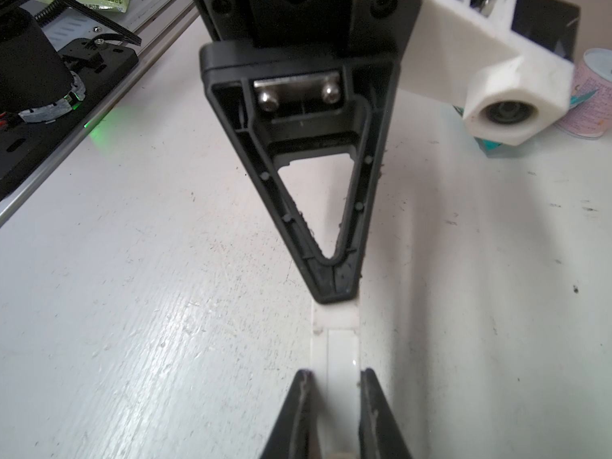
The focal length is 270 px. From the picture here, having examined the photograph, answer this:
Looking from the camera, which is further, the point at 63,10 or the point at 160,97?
the point at 63,10

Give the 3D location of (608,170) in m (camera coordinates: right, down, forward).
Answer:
(0.341, -0.062, 0.269)

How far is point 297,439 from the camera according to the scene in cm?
6.6

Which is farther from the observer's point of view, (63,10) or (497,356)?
(63,10)

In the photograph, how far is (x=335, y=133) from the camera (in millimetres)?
112

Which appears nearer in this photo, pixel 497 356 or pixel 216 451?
pixel 216 451

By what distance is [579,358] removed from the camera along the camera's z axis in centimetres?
17.5

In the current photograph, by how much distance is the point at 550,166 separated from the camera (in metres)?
0.270

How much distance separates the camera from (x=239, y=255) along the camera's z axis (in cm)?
21.3

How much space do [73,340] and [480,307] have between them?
0.275 m

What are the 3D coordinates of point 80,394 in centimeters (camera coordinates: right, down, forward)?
(-12.7, 8.8, 16.9)

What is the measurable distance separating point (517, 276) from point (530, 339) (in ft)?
0.154

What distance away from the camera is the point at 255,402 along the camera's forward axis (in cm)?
16.5

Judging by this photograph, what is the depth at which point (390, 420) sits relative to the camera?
0.225 ft

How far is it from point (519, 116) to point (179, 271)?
0.219m

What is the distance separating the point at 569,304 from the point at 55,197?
41.6 cm

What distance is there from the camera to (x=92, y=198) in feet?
0.780

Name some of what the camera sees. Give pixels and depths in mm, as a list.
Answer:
- short cover (334, 318): 97 mm
- white usb drive (341, 353): 93 mm
